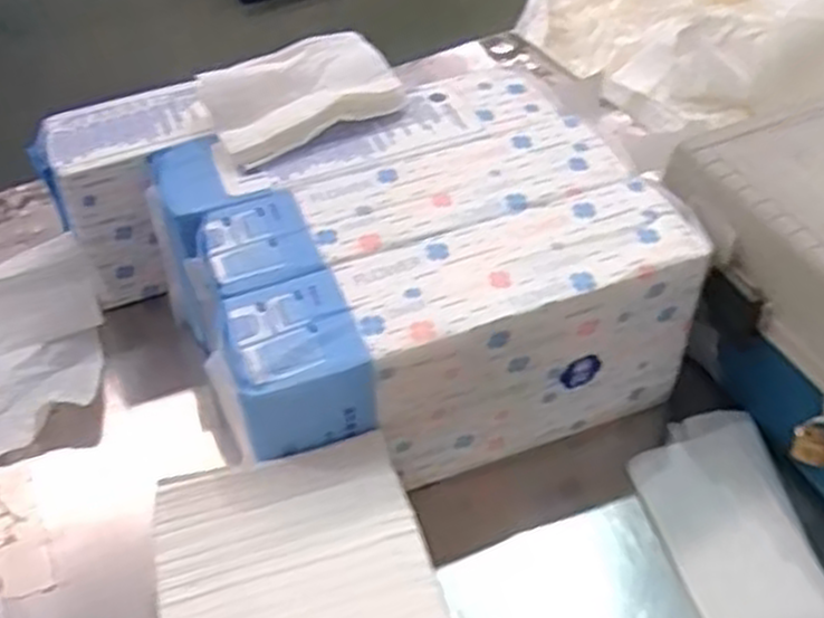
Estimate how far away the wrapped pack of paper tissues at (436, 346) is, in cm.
61.8
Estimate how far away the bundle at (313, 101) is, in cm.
71.1
